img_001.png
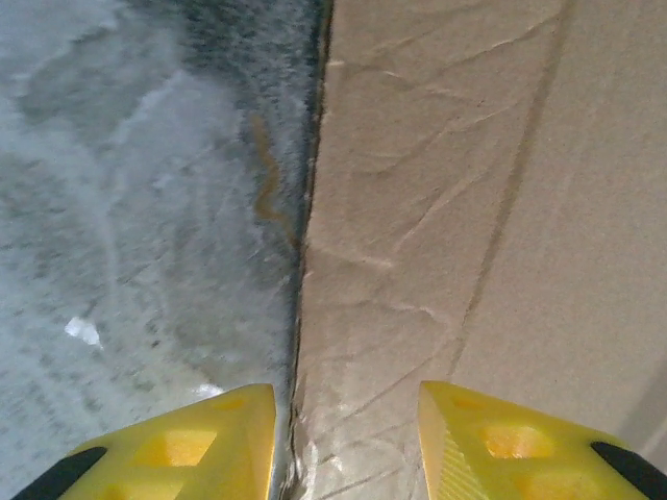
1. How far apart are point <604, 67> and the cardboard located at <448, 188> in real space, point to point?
4.6 centimeters.
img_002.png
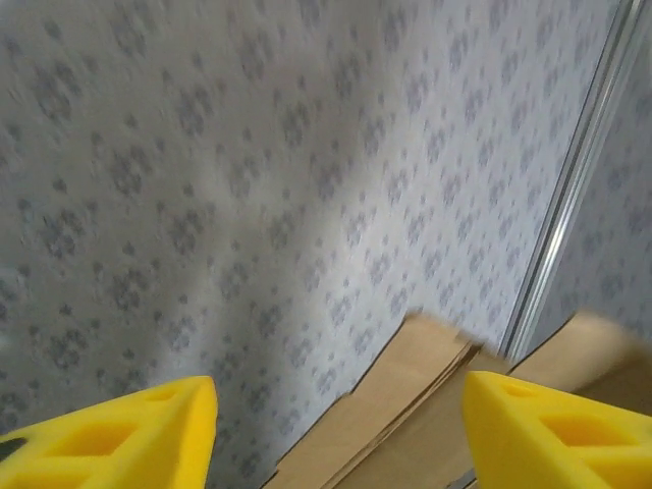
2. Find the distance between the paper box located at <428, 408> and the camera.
20.4 centimeters.
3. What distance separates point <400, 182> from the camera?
57.8 centimeters.
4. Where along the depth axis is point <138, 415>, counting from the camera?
7.1 centimeters.
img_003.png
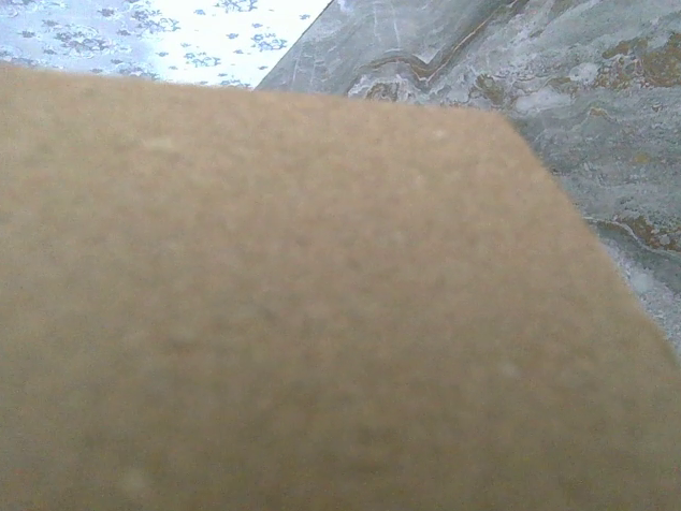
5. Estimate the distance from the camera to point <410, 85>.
38.1 centimeters.
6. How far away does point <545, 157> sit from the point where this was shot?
29.0 centimeters.
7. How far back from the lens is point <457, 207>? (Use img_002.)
66.3 centimeters.
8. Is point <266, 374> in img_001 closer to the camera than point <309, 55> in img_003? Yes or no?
Yes.
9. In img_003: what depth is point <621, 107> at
25.0 centimeters.
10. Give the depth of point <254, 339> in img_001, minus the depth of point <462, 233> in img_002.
-59.9 centimeters.
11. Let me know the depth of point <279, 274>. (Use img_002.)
52.5 centimeters.
